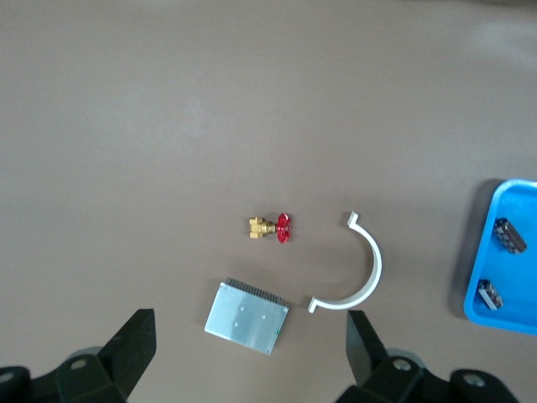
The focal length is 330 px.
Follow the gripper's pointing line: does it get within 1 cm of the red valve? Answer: No
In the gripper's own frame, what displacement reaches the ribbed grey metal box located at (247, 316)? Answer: 3.4 cm to the left, then 17.6 cm down, then 40.7 cm forward
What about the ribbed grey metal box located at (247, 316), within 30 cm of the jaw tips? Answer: No
